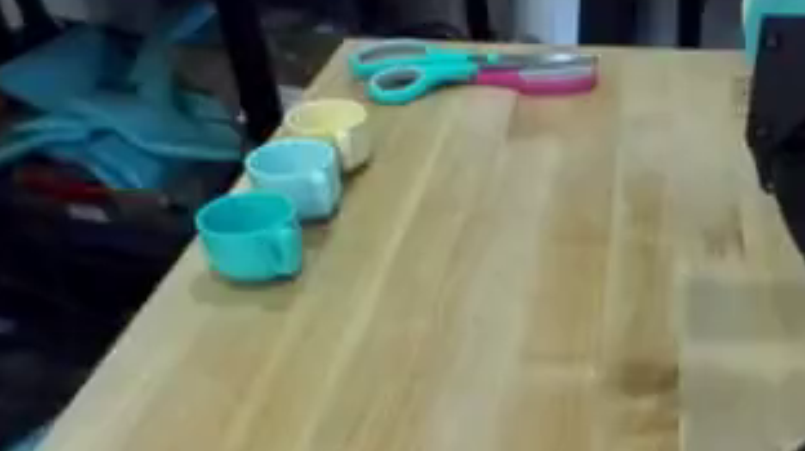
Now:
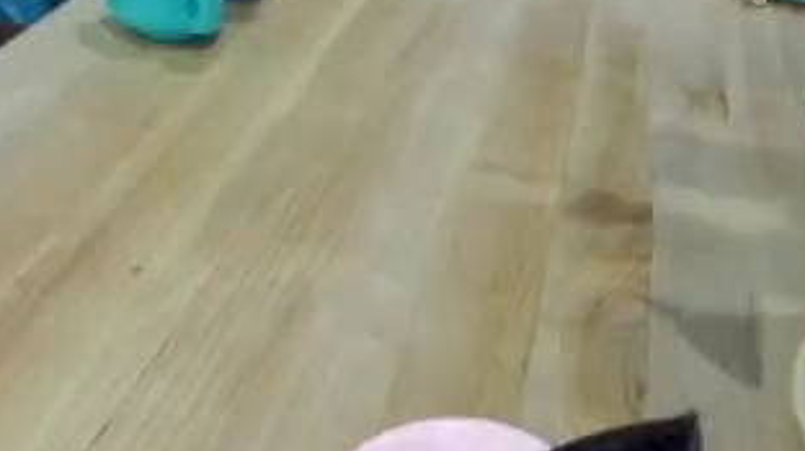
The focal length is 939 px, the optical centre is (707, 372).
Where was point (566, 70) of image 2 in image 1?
[596, 236]
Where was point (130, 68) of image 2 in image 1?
[235, 316]
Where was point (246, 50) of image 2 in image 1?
[326, 275]
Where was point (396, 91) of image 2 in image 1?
[451, 292]
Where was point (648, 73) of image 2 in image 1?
[670, 222]
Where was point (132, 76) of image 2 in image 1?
[238, 323]
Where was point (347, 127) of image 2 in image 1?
[413, 339]
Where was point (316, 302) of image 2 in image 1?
out of view
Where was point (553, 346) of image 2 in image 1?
out of view
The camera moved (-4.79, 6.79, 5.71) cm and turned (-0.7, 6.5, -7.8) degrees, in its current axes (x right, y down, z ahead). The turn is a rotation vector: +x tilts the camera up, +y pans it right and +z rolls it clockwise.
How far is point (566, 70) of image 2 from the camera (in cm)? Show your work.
Match in image 1: (596, 236)
Lens distortion: small
With the camera's turn undone = (596, 236) rotated by (0.7, -6.5, 7.8) degrees = (507, 200)
Shift in y = 200 − 70 = 130 px
Pixels from centre = 200 − 372 = -172 px
Depth = (focal length × move down − pixels from centre × move ahead) ÷ shift = (939 × 6.79 − (-172) × 5.71) ÷ 130 = (6375.81 − (-982.12)) ÷ 130 = 7357.93 ÷ 130 = 56.6 cm
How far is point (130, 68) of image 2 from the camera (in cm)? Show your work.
Match in image 1: (235, 316)
Lens distortion: small
With the camera's turn undone = (235, 316) rotated by (0.7, -6.5, 7.8) degrees = (106, 225)
Shift in y = 225 − 68 = 157 px
Pixels from centre = 225 − 372 = -147 px
Depth = (focal length × move down − pixels from centre × move ahead) ÷ shift = (939 × 6.79 − (-147) × 5.71) ÷ 157 = (6375.81 − (-839.37)) ÷ 157 = 7215.18 ÷ 157 = 46.0 cm
